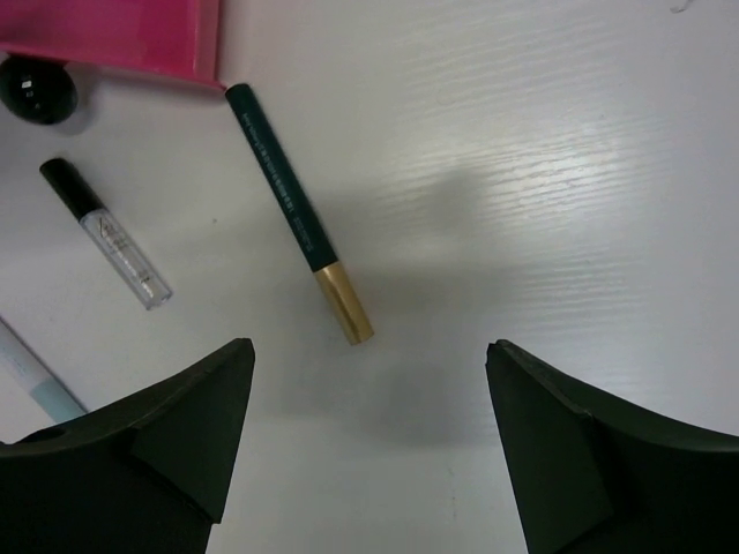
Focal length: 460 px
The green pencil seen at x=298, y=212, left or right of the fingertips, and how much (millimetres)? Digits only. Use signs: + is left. 33
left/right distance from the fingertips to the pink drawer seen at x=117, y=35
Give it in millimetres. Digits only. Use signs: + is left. 119
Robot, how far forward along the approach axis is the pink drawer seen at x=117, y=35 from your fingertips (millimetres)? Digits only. 147
